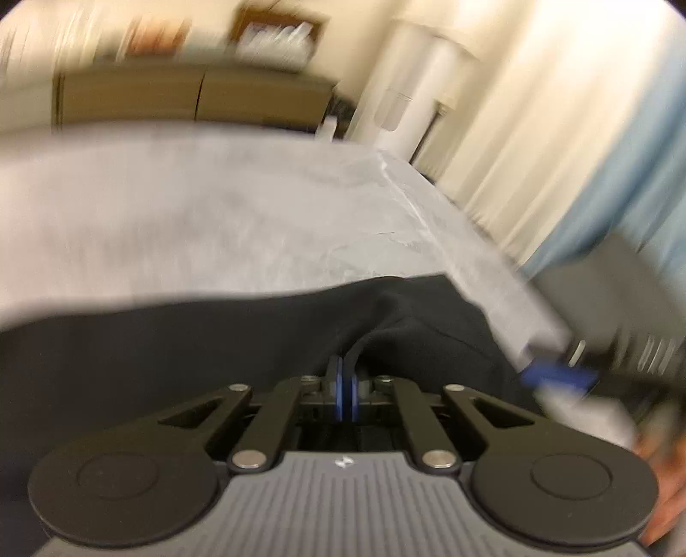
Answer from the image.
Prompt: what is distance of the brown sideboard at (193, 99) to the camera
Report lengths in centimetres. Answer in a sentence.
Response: Along the camera's viewing axis, the brown sideboard at (193, 99) is 91.5 cm out.

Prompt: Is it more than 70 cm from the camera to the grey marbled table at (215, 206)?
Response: No

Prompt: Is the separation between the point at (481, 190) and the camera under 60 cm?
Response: No

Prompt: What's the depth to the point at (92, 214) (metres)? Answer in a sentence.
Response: Looking through the camera, the point at (92, 214) is about 0.232 m away.

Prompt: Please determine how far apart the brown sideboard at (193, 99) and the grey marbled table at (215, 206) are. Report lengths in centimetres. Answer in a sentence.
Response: distance from the brown sideboard at (193, 99) to the grey marbled table at (215, 206) is roughly 97.0 cm

